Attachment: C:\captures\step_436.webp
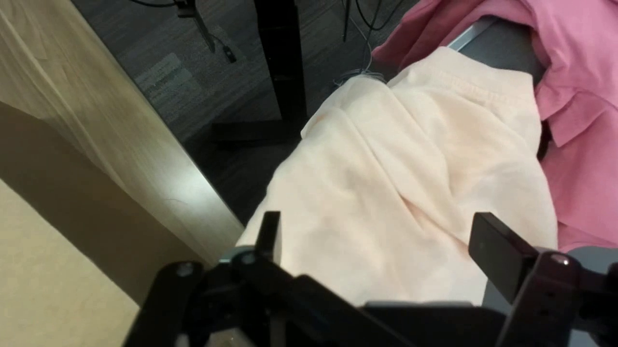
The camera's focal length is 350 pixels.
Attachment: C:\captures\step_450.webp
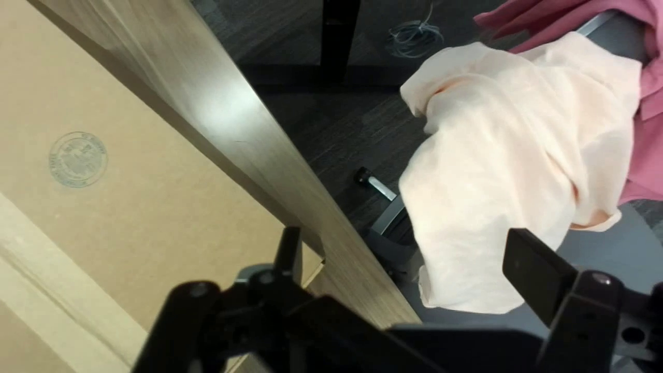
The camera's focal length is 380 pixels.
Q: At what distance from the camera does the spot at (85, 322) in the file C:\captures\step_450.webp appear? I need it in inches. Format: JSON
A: {"result_in": 13.2}
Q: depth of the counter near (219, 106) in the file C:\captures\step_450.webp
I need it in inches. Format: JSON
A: {"result_in": 24.2}
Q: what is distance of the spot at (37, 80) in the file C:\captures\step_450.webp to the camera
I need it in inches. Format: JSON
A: {"result_in": 13.6}
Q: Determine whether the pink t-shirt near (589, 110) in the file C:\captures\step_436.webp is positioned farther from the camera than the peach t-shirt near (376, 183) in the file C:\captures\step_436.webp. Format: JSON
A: {"result": true}
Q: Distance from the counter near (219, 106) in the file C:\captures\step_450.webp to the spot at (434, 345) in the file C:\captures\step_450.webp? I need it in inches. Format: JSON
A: {"result_in": 23.2}
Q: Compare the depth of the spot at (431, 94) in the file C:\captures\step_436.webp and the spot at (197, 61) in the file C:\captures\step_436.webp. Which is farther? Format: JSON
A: {"result": "spot at (197, 61) in the file C:\\captures\\step_436.webp"}
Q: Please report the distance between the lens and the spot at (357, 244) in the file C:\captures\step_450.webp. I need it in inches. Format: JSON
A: {"result_in": 24.2}
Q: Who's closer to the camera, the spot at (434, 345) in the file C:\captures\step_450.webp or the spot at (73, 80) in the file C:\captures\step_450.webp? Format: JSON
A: {"result": "spot at (434, 345) in the file C:\\captures\\step_450.webp"}
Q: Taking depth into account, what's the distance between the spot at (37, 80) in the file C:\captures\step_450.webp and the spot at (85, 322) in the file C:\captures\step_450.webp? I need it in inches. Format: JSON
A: {"result_in": 8.8}
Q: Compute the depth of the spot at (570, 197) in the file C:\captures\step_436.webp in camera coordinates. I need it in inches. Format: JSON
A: {"result_in": 9.2}
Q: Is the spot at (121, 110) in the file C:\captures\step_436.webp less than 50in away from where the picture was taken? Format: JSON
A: {"result": true}
